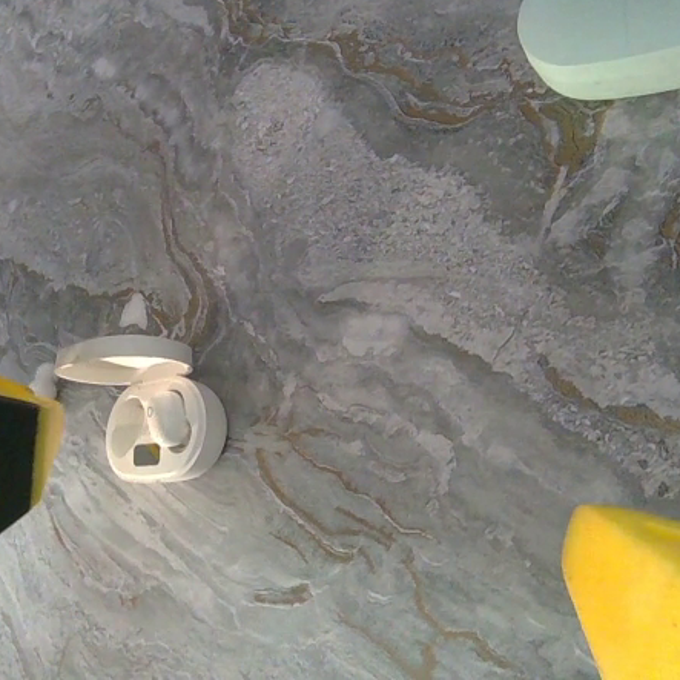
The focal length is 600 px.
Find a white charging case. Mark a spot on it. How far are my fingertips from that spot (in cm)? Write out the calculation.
Where the fingertips would meet: pixel (271, 539), depth ≈ 9.3 cm
White charging case: pixel (168, 427), depth ≈ 22.3 cm
Ahead = object depth − fingertip depth = 22.3 − 9.3 = 13.0 cm
Right of the fingertips ≈ -3.7 cm
Down from the fingertips ≈ 0.7 cm
Total distance = √(ahead² + right² + down²) = √(13.0² + (-3.7)² + 0.7²) = 13.5 cm
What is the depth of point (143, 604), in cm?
24.1
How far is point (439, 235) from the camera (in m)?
0.20
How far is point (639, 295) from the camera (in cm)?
15.4
